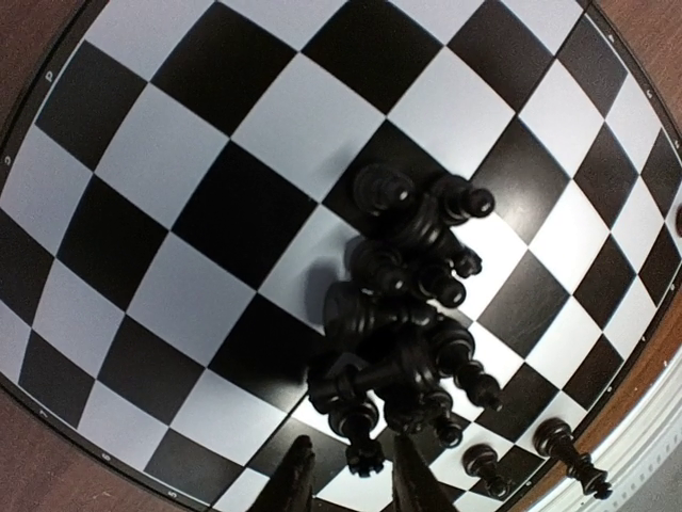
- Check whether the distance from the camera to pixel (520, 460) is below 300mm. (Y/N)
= Y.
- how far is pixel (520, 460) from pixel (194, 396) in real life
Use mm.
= 145
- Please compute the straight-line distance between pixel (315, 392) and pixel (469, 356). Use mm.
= 49
